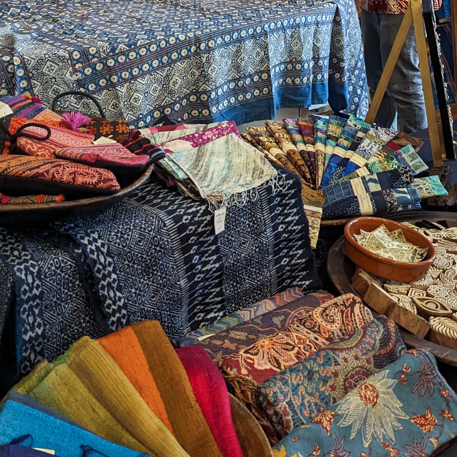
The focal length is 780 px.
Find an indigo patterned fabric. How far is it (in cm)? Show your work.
Pixel: (327, 374)
Endpoints: (266, 414), (399, 331)
Span in the image = √((399 - 266)² + (414 - 331)²) = 157 px
True span ≈ 26.5 cm
Distance from the camera = focal length · true span / span in the image = 780 · 26.5 / 157 = 131.7 cm
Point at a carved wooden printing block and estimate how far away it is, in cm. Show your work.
Pixel: (431, 307)
Endpoints: (412, 301), (452, 314)
Span in the image = √((452 - 412)² + (314 - 301)²) = 42 px
True span ≈ 8.2 cm
Distance from the camera = focal length · true span / span in the image = 780 · 8.2 / 42 = 152.3 cm
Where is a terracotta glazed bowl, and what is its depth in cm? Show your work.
Pixel: (381, 262)
Endpoints: (344, 233), (429, 267)
Span in the image = √((429 - 344)² + (267 - 233)²) = 92 px
True span ≈ 18.8 cm
Distance from the camera = focal length · true span / span in the image = 780 · 18.8 / 92 = 159.4 cm
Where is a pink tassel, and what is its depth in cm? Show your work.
Pixel: (75, 119)
Endpoints: (62, 118), (90, 121)
Span in the image = √((90 - 62)² + (121 - 118)²) = 28 px
True span ≈ 5.5 cm
Distance from the camera = focal length · true span / span in the image = 780 · 5.5 / 28 = 153.2 cm
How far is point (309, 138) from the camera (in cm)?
199.0
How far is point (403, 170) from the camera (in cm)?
186.0
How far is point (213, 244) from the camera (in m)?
1.481
